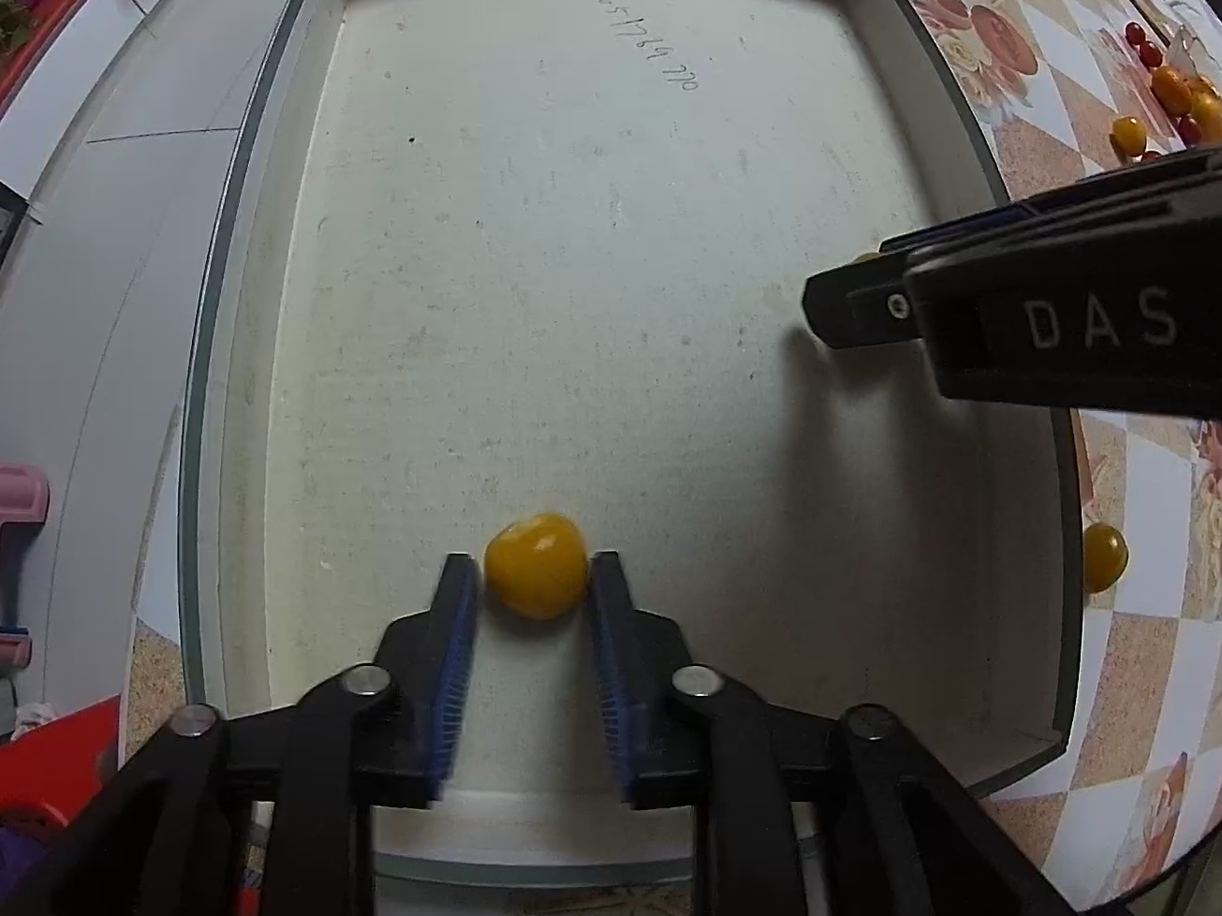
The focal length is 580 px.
Is the yellow fruit at (536, 561) or is the white rectangular tray at (556, 151) the farther one from the camera? Use a full sentence.
Answer: Given the yellow fruit at (536, 561) and the white rectangular tray at (556, 151), the farther one from the lens is the white rectangular tray.
The yellow fruit at (536, 561) — how wide is it in reality? Use a full sentence.
Answer: The breadth of the yellow fruit at (536, 561) is about 2.2 cm.
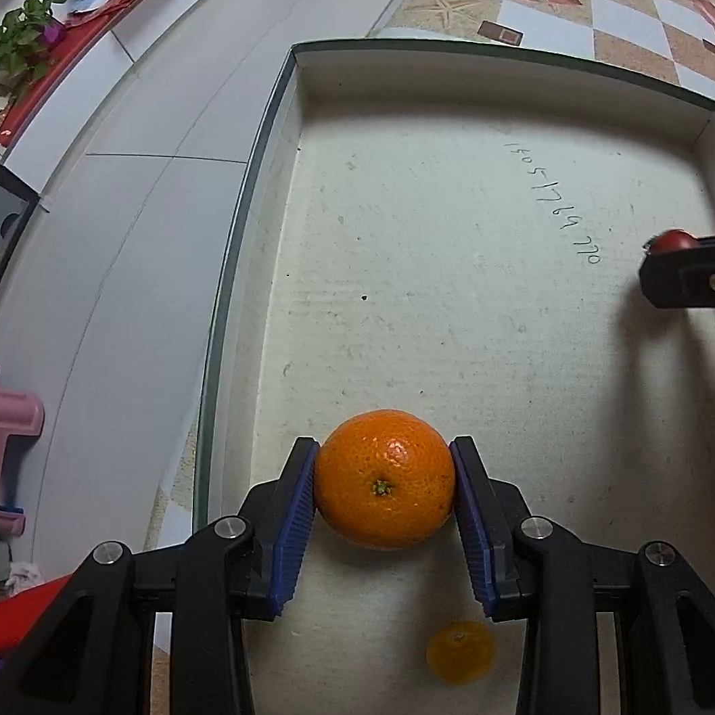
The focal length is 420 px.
Is the white tray at (405, 265) or is the orange at (382, 472) the farther one from the camera? Use a full sentence.
Answer: Given the white tray at (405, 265) and the orange at (382, 472), the farther one from the lens is the white tray.
The orange at (382, 472) — how wide is it in reality? Use a full sentence.
Answer: The breadth of the orange at (382, 472) is about 3.6 cm.
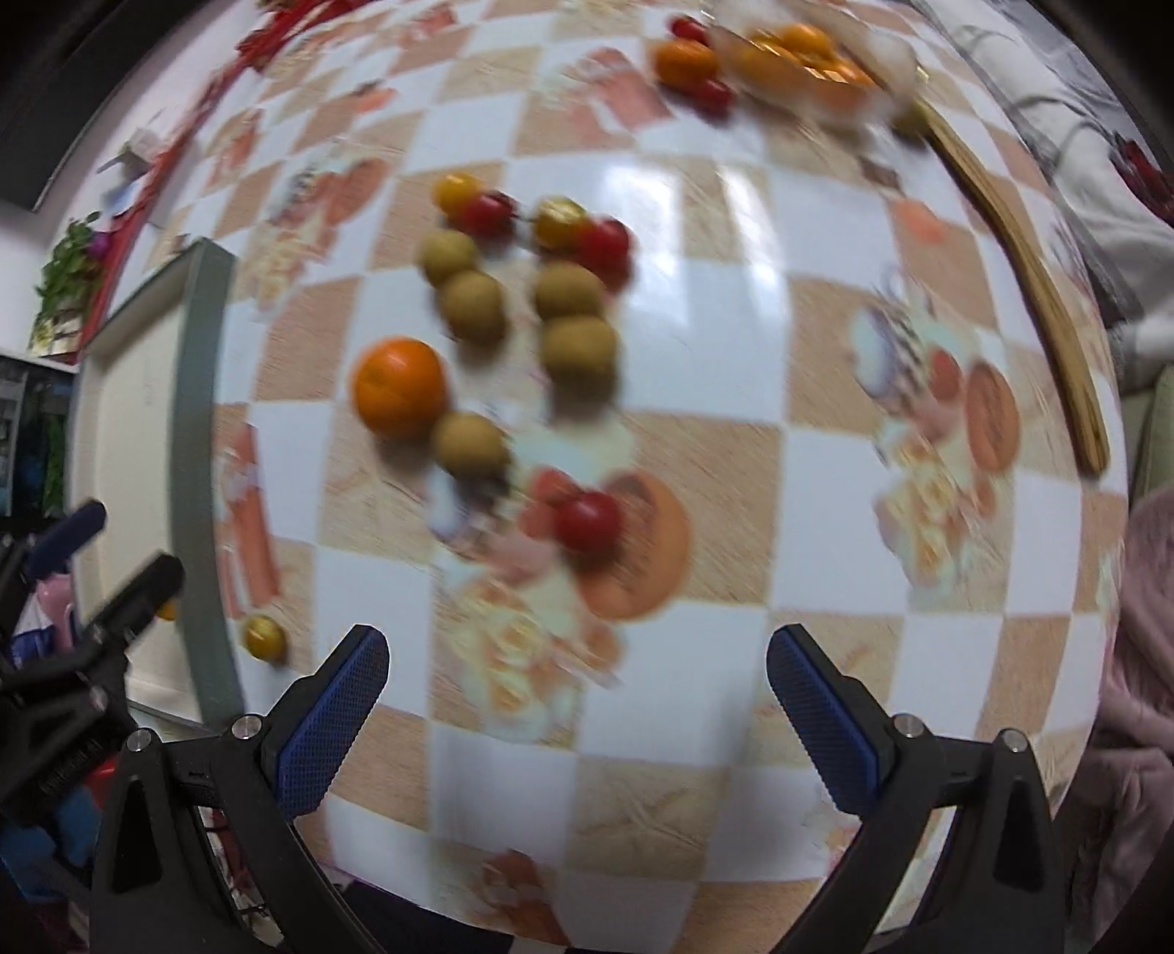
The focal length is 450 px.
The red cherry tomato at (588, 521) — how wide is it in reality? Use a full sentence.
Answer: The breadth of the red cherry tomato at (588, 521) is about 2.1 cm.
